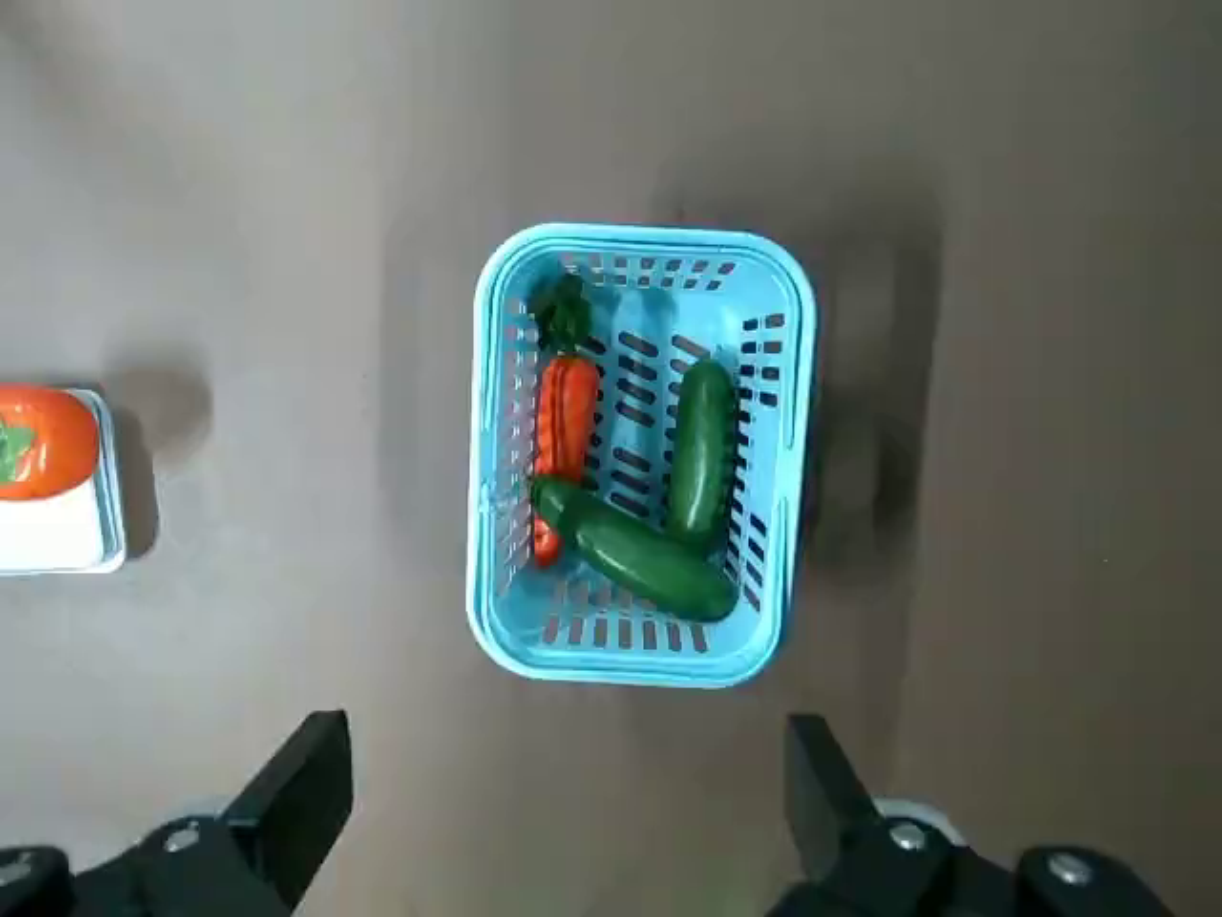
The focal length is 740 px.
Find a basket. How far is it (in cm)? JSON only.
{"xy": [676, 295], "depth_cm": 56.8}
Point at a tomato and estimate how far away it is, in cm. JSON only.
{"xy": [48, 430], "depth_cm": 50.8}
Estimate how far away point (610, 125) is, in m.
0.56
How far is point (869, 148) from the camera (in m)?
0.56
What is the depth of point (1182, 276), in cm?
56.9
